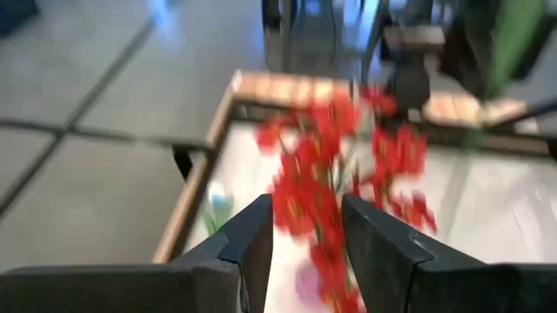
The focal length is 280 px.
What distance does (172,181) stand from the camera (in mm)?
1532

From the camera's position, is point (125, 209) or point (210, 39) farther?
point (210, 39)

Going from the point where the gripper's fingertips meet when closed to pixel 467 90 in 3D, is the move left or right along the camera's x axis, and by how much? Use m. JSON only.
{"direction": "right", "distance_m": 0.146}

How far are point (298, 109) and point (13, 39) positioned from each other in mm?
2919

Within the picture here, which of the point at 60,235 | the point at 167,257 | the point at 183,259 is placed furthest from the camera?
the point at 60,235

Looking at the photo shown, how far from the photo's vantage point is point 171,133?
5.682 feet

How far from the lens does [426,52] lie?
26.6 centimetres

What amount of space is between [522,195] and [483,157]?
100mm

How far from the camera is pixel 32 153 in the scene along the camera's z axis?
161.2cm

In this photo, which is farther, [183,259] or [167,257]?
[167,257]

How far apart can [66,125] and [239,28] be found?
1.54 meters

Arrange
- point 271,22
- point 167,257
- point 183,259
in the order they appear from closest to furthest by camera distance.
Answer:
point 183,259
point 167,257
point 271,22

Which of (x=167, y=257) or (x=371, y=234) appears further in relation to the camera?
(x=167, y=257)

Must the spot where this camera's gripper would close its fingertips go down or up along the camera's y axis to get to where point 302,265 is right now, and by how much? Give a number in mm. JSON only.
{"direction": "down", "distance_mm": 159}

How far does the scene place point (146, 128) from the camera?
1751mm

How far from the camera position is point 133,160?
5.256 feet

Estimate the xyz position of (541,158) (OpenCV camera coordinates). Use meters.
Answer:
(0.568, -0.001, 0.607)

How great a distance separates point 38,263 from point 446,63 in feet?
5.52

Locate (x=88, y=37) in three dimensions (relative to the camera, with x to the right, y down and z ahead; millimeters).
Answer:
(-1632, -1030, 2359)

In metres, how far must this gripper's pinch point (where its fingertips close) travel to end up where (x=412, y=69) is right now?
0.25

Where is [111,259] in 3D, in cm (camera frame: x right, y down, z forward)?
(-77.2, 45.8, 127.3)

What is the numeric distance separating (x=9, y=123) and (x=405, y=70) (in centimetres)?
236.4

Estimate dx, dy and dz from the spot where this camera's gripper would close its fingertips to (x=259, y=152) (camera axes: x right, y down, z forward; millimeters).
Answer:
(-56, -34, 504)

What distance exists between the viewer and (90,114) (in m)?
1.81

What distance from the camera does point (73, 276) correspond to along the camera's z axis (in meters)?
0.04

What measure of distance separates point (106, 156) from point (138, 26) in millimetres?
1474

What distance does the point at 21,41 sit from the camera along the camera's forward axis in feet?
7.54
